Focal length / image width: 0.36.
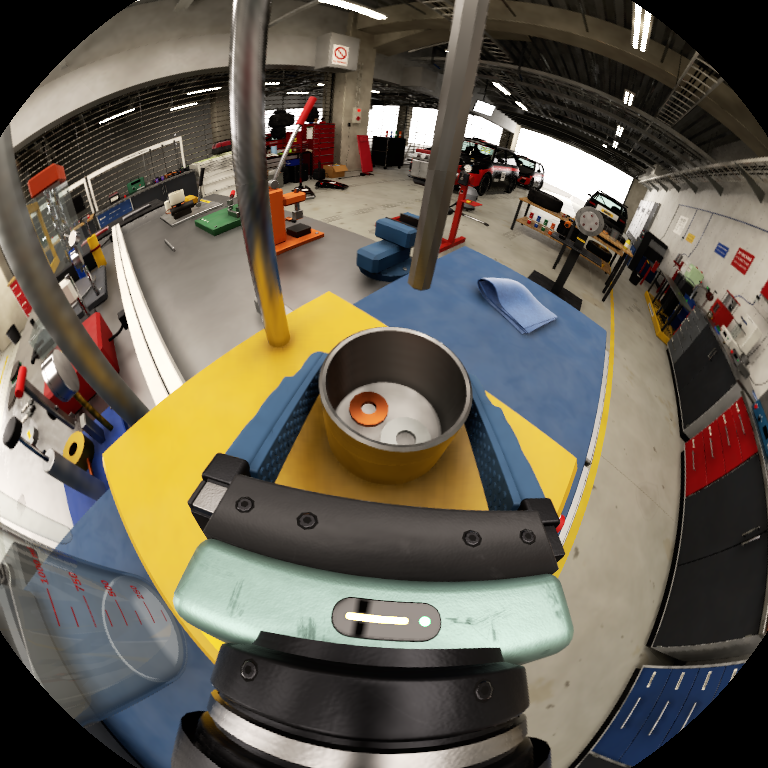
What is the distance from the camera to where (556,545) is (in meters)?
0.061

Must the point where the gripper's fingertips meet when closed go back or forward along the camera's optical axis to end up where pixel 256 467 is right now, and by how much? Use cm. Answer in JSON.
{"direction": "back", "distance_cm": 9.1}

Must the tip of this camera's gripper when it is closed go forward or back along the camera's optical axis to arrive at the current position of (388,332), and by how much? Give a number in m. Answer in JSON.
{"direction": "back", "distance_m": 0.021}

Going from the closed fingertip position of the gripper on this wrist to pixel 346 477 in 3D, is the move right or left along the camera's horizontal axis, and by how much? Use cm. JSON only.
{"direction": "left", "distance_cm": 2.7}

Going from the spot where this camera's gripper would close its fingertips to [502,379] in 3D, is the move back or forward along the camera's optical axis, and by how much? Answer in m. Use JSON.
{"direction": "forward", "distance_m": 0.113}

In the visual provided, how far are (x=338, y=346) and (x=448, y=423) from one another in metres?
0.073

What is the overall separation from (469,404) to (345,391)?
79 mm

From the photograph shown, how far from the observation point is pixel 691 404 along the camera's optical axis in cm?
145.4

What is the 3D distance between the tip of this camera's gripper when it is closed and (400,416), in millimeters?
26

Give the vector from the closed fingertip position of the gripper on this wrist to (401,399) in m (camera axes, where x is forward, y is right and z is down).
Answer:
(0.008, 0.005, 0.016)

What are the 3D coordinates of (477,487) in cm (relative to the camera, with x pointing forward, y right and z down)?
(14.7, 5.5, 6.1)

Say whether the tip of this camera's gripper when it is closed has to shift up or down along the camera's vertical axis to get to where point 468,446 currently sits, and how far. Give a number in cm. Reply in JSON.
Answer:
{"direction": "down", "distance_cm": 4.5}

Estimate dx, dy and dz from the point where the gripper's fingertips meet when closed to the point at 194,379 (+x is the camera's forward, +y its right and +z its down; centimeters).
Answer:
(0.4, -14.8, 0.2)

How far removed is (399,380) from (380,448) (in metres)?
0.081

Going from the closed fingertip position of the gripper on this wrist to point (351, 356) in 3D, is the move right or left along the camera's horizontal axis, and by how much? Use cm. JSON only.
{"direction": "left", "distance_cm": 2.4}

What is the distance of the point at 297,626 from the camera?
0.032 metres

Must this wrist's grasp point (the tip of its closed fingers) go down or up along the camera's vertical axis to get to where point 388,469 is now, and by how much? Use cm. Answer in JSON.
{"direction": "down", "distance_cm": 4.5}

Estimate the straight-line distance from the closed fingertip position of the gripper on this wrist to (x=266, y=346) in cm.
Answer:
10.4

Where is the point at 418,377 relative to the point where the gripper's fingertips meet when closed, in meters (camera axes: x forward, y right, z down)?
(0.002, 0.015, 0.002)

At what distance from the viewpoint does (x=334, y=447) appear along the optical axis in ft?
0.447
